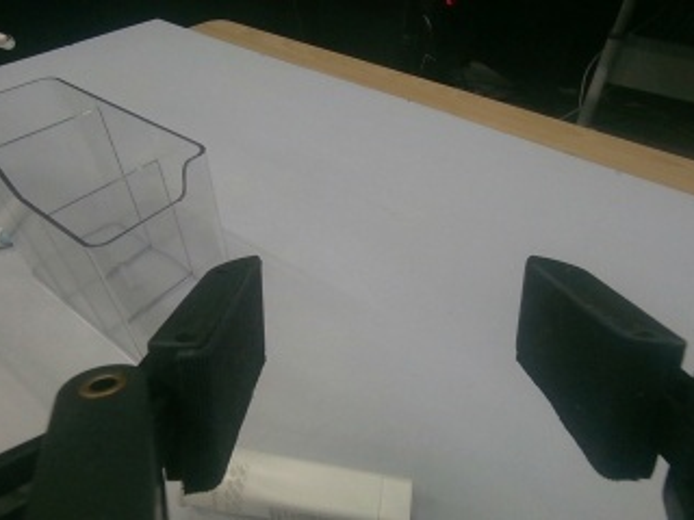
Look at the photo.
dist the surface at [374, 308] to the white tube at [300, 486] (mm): 115
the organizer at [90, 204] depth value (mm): 209
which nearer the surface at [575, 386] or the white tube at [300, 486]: surface at [575, 386]
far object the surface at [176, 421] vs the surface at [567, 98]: surface at [567, 98]
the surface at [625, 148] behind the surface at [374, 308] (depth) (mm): 166
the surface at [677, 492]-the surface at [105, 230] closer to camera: surface at [677, 492]
